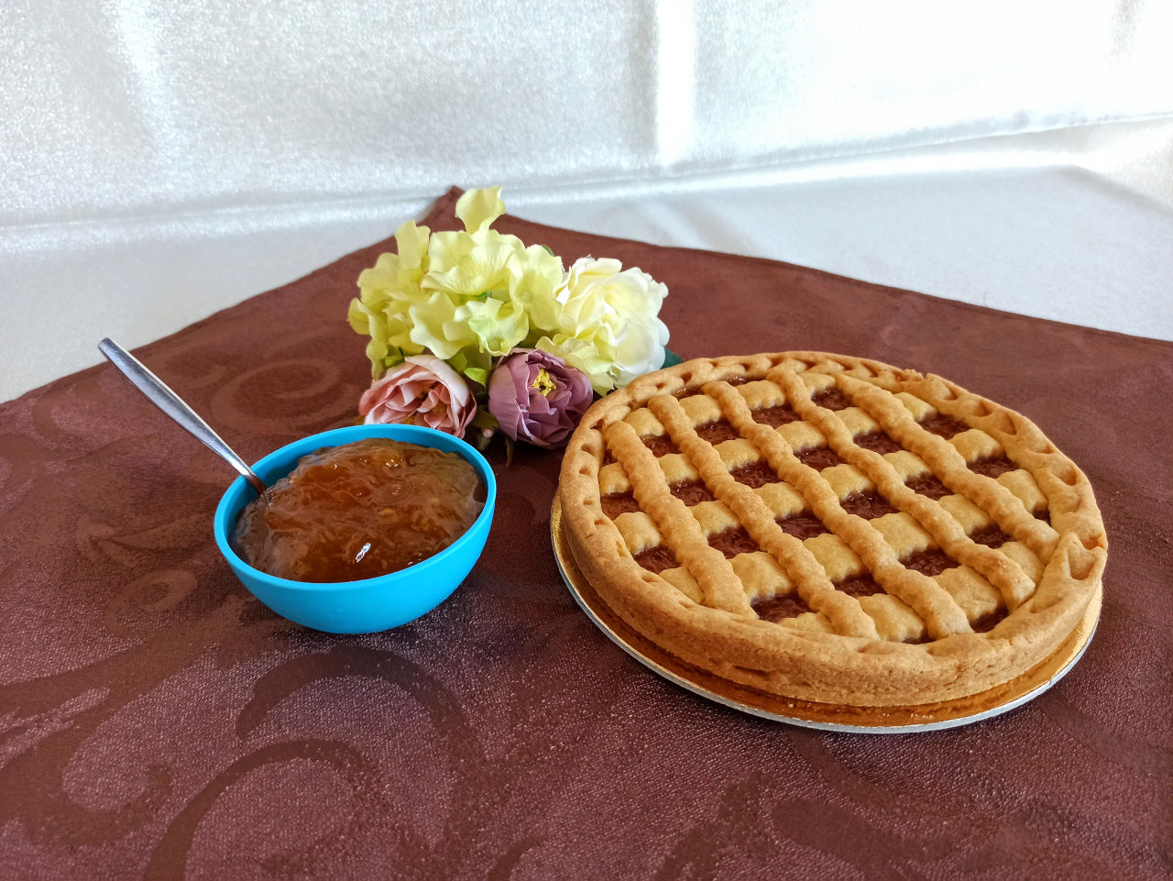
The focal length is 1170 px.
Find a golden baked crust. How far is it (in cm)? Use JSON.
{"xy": [830, 525], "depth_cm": 54.1}
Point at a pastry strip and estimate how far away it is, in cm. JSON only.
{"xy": [677, 523], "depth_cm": 54.2}
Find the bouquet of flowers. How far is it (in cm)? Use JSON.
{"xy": [499, 330], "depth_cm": 61.8}
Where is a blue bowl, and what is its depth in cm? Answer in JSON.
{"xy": [368, 591], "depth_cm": 49.5}
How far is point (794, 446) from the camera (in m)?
0.595
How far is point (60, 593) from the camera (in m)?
0.569
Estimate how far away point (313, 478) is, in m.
0.527
